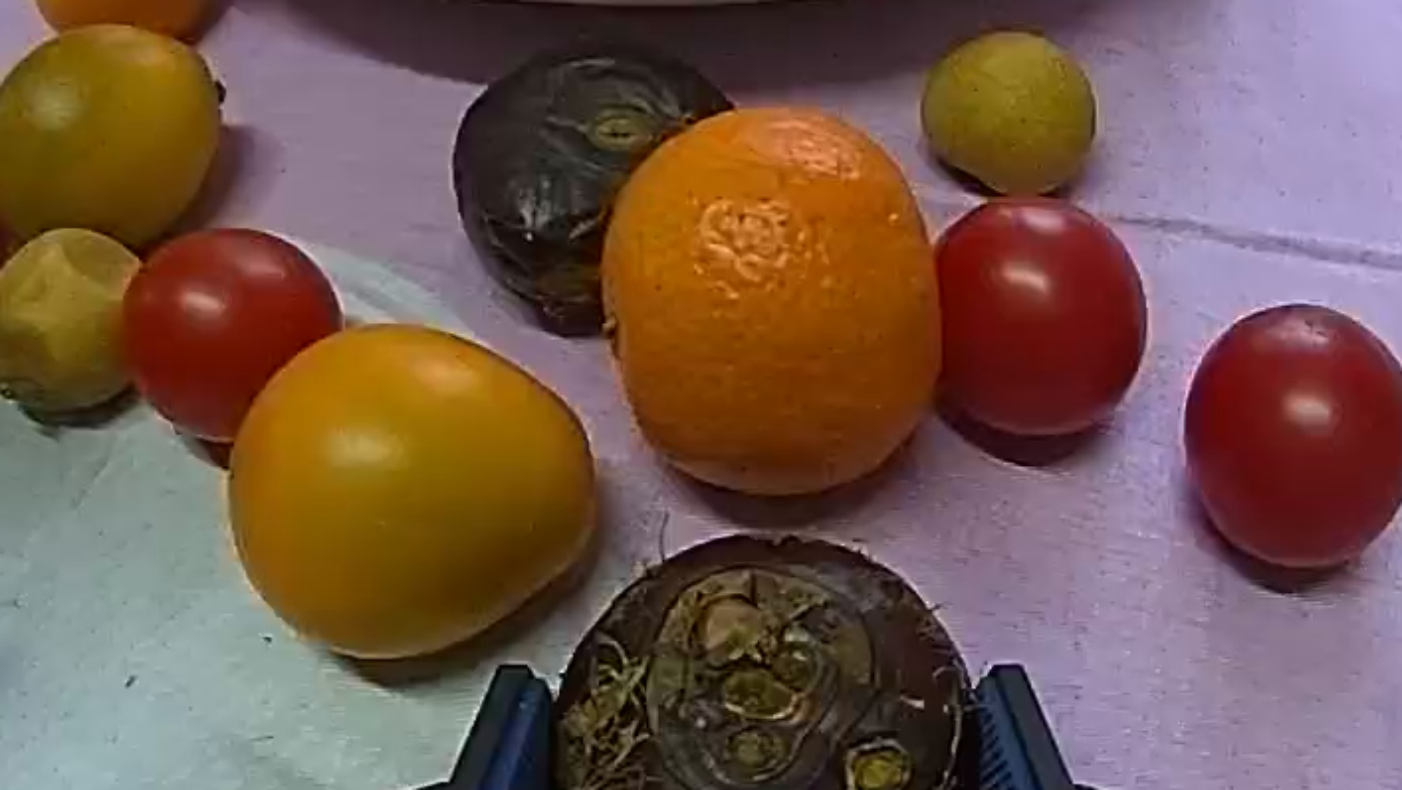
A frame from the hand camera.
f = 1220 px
Getting the large orange fruit at x=762, y=251 to the red tomato at x=1303, y=411 means moving it which way on screen, right or left?
A. right
B. left
A
is the red tomato at x=1303, y=411 down or up from the large orange fruit at x=762, y=251 in the frame
A. up
B. down
B
Is the 7.8 centimetres finger gap wide enough to fit the large orange fruit at x=762, y=251?
A. No
B. Yes
B
